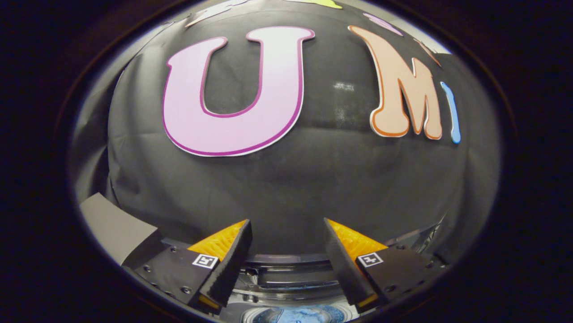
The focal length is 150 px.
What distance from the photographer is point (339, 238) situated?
4.00 inches

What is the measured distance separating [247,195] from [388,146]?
0.282m

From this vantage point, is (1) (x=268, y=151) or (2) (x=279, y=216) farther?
(2) (x=279, y=216)

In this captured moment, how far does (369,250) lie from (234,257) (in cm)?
9.7

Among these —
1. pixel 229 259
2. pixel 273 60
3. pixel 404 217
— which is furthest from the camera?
pixel 404 217

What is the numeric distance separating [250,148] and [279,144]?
0.146 ft

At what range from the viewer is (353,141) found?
22.8 cm

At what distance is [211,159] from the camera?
0.222 m

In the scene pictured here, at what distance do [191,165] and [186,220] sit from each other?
0.498ft

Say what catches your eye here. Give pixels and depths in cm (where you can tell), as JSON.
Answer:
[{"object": "smooth matt panel", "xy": [114, 226]}, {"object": "washer", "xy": [286, 287]}, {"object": "wall", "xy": [286, 179], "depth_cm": 24.1}]

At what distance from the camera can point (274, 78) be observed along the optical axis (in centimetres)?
18.5

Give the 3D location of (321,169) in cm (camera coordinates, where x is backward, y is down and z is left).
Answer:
(-23.9, 0.4, -5.1)

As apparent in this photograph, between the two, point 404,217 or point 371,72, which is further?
point 404,217

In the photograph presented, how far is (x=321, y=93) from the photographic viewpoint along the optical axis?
0.649ft

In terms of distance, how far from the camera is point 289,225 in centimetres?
26.8

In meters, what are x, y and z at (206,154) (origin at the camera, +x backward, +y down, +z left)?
(-0.218, -0.024, 0.141)

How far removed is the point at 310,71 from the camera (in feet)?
0.601

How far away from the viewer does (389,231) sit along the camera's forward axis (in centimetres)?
30.7
